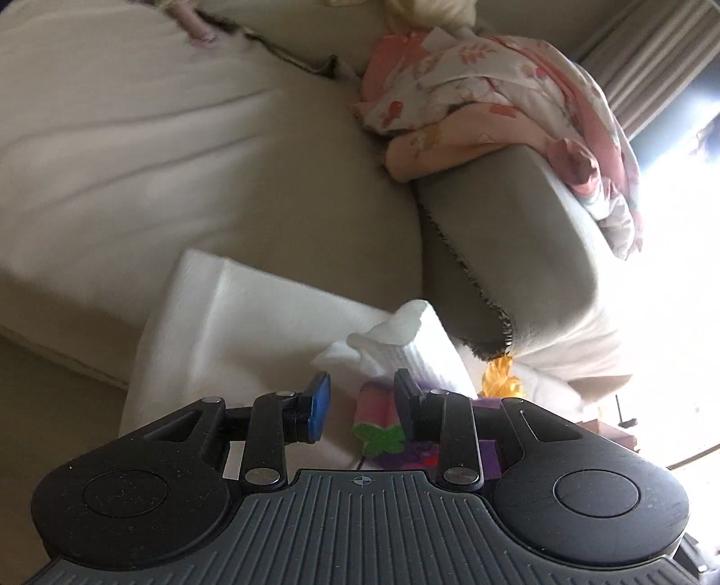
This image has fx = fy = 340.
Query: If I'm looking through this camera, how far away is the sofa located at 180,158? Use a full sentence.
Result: The estimated depth of the sofa located at 180,158 from the camera is 27.4 cm.
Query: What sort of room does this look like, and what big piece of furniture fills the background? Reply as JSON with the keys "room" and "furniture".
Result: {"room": "living room", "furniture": "sofa"}
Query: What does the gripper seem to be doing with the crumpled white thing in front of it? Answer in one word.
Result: Grasping
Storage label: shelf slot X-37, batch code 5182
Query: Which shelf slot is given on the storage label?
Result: X-37
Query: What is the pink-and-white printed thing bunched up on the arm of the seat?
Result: A piece of patterned fabric
